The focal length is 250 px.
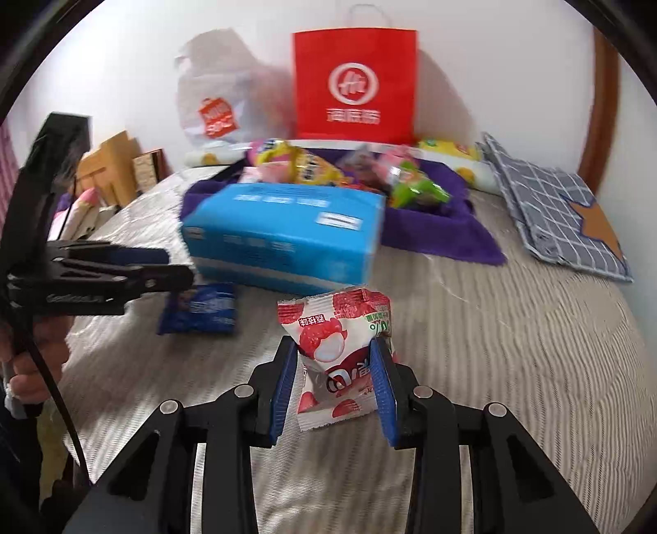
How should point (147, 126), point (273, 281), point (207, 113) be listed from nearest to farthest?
point (273, 281) < point (207, 113) < point (147, 126)

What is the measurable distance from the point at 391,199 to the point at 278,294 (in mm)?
158

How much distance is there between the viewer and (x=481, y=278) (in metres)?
0.209

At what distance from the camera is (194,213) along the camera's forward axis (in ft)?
0.601

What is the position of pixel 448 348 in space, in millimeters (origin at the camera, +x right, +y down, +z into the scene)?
(79, 48, 158)

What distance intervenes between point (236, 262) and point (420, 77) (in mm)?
518

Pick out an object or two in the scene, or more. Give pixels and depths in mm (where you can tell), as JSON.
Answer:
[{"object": "checked cloth", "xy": [554, 214]}, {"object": "red-and-white snack packet", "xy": [341, 357], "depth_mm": 111}, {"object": "blue tissue pack", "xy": [283, 234], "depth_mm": 158}, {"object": "blue snack packet", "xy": [201, 308], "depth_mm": 166}, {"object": "striped quilted bed", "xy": [513, 329], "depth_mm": 165}, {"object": "purple towel", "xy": [444, 234], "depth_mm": 218}]

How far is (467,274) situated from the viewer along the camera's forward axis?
21.3cm

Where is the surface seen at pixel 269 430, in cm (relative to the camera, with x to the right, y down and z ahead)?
(-1.8, 4.3, 6.1)

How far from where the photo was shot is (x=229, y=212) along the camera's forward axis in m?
0.178

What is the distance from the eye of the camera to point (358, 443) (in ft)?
0.379

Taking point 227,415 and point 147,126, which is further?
point 147,126

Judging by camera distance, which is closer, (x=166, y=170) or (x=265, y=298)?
(x=265, y=298)

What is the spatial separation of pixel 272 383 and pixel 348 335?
44mm

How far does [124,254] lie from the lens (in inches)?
6.19

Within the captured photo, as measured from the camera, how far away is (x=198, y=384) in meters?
0.138

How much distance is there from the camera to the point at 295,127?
1.586 ft

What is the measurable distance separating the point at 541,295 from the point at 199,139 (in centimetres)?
66.3
